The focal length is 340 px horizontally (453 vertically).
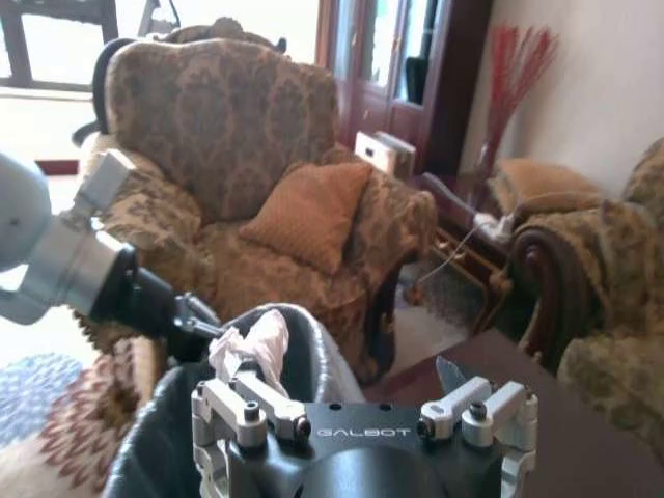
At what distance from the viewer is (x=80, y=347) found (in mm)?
1438

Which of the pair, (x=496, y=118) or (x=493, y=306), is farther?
(x=496, y=118)

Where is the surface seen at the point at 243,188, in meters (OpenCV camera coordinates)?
(-0.418, -0.227, 1.521)

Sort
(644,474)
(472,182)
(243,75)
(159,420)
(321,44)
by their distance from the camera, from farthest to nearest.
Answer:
(321,44)
(472,182)
(243,75)
(644,474)
(159,420)

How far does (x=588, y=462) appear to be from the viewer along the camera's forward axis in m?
0.737

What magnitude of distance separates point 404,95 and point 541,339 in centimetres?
181.7

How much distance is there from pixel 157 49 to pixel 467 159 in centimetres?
214.5

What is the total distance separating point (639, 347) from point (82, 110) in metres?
3.814

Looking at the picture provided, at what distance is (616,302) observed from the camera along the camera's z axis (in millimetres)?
1211

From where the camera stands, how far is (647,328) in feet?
4.016

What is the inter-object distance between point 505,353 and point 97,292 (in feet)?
3.229

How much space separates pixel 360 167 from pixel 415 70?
146.2 cm

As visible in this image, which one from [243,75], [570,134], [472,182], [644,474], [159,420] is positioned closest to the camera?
[159,420]

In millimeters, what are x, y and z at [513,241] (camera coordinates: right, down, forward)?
(757, -46, 1440)

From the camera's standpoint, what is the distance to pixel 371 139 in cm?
238.1

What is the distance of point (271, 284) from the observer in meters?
1.163

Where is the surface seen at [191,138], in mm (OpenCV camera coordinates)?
(-590, -358, 1371)

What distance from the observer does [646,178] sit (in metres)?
1.498

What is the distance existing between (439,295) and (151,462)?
1.979 metres

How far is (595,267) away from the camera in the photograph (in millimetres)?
1236

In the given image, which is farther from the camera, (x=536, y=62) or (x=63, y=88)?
(x=63, y=88)

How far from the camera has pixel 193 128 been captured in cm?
136.8

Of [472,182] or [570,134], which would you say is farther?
[472,182]
